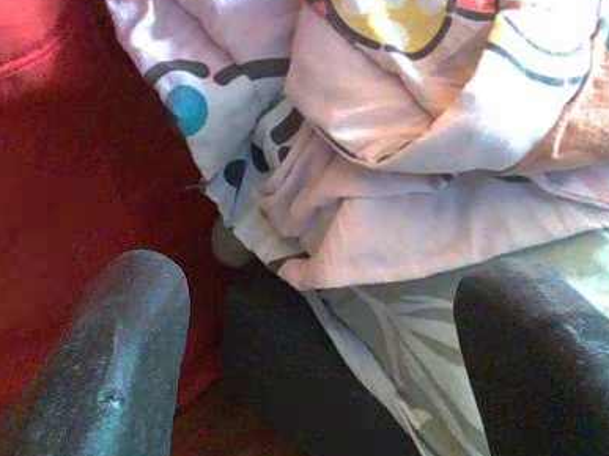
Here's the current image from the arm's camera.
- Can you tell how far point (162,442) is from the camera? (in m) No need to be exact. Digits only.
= 0.08
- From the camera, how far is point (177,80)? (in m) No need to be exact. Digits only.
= 0.33
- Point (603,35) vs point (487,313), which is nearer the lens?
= point (487,313)
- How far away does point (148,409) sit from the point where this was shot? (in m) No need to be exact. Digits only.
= 0.07
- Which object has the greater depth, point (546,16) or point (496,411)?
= point (546,16)
